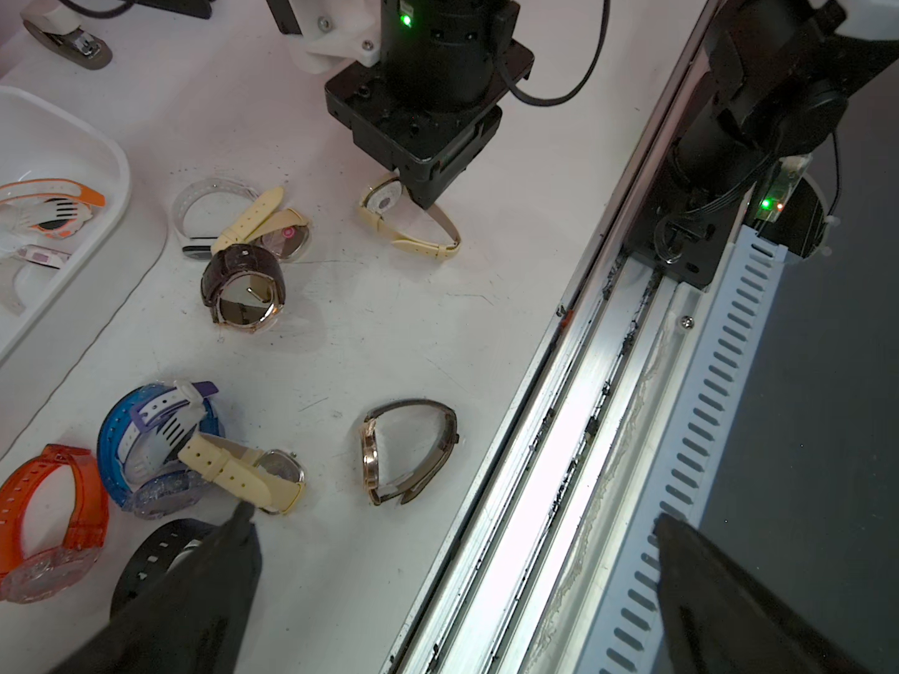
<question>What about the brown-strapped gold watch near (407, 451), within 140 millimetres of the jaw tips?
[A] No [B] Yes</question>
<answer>A</answer>
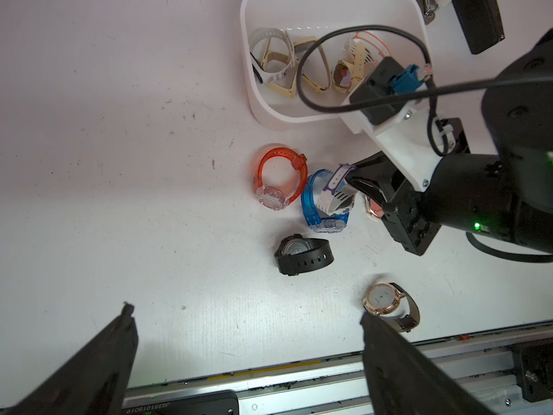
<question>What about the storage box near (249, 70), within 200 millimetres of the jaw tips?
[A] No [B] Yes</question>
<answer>A</answer>
